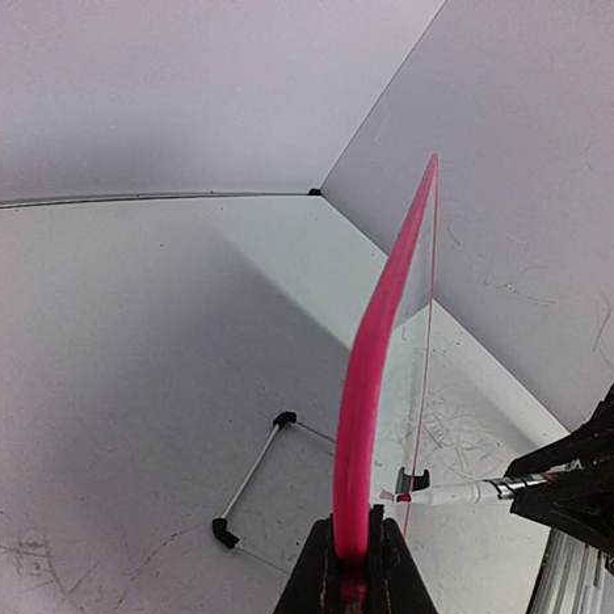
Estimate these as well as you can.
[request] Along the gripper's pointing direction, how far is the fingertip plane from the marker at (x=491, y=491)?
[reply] About 6.3 cm.
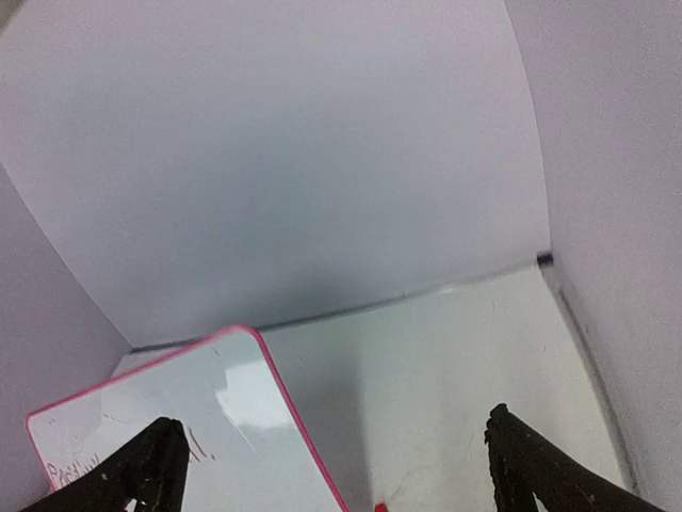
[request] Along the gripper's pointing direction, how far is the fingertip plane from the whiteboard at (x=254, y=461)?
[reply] About 14.8 cm.
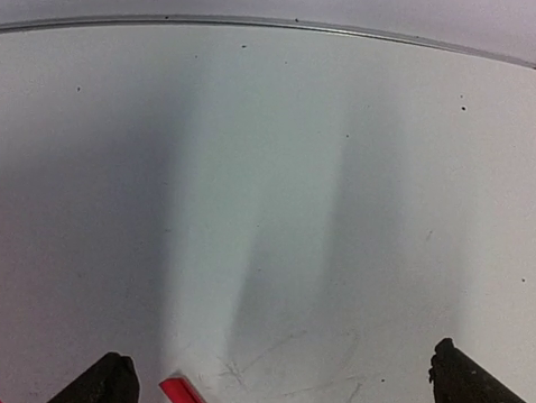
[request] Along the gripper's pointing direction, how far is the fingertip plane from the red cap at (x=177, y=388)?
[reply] About 6.7 cm.
